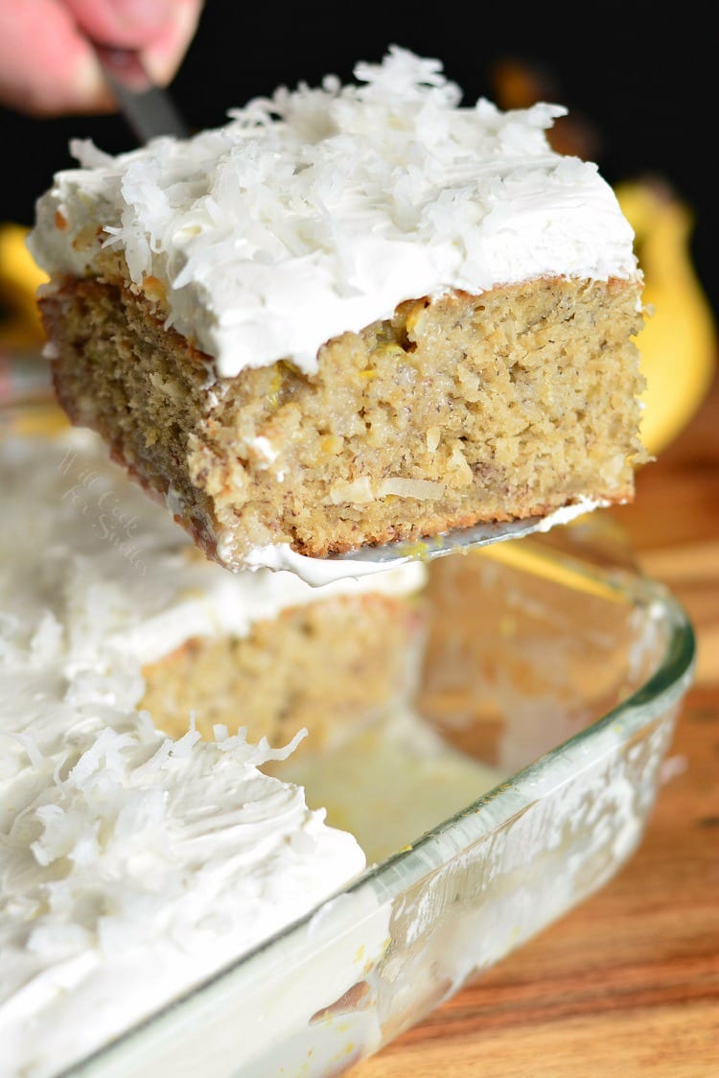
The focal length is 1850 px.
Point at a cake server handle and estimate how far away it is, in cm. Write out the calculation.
Position in the image: (139, 94)
Edges: (96, 41), (176, 137)
Size in the image = sqrt((176 - 96)^2 + (137 - 41)^2) = 125 px
Physical size: about 2.0 cm
Distance = focal length * physical size / size in the image = 1850 * 2.0 / 125 = 29.6 cm
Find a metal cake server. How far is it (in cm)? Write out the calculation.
Position in the image: (168, 122)
Edges: (91, 40), (466, 549)
Size in the image = sqrt((466 - 91)^2 + (549 - 40)^2) = 632 px
Physical size: about 9.7 cm
Distance = focal length * physical size / size in the image = 1850 * 9.7 / 632 = 28.4 cm
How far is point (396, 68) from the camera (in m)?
0.258
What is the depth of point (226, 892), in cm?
21.8
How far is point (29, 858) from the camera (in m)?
0.222
